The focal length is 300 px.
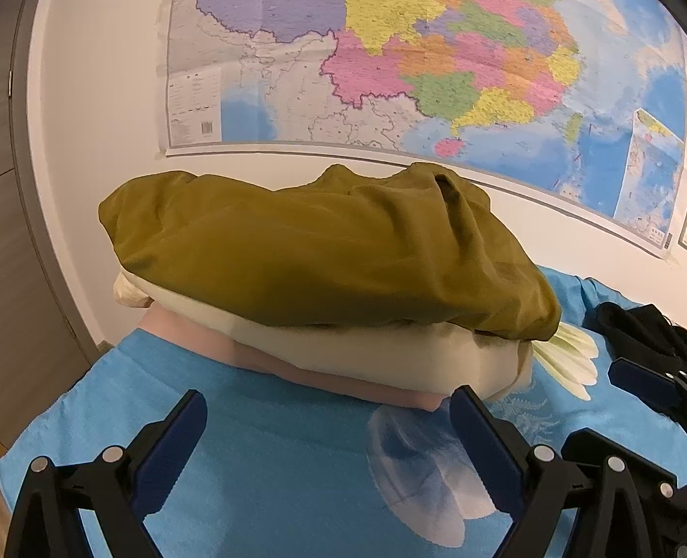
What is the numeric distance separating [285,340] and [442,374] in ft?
0.365

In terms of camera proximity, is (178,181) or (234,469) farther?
(178,181)

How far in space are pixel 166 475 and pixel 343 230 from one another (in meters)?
0.184

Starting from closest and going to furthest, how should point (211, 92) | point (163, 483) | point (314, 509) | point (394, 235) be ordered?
point (163, 483), point (314, 509), point (394, 235), point (211, 92)

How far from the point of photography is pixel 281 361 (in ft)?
0.739

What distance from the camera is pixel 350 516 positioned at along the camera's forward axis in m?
0.146

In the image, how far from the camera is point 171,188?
0.268 m

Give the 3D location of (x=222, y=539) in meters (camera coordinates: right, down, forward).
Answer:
(-0.072, 0.157, 0.121)

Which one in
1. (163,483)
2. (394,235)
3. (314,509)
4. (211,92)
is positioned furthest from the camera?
(211,92)

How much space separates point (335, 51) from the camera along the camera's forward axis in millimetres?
316

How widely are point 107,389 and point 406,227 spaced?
0.948 feet

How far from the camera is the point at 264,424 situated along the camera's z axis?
0.199m

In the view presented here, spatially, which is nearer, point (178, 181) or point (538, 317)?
point (538, 317)

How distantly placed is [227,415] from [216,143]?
1.374 ft

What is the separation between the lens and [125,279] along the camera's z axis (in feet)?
0.986

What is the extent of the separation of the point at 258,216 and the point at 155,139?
433mm

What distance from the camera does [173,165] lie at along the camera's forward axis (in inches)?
18.64

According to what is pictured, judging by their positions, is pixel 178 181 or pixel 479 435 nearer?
pixel 479 435

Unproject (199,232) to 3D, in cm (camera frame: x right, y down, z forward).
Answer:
(-11.2, -3.8, 21.6)

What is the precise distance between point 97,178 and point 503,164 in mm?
879

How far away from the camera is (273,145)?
1.352ft

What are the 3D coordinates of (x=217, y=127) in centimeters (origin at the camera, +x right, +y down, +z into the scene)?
(-19.7, -25.1, 41.4)

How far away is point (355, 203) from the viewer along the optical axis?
237mm
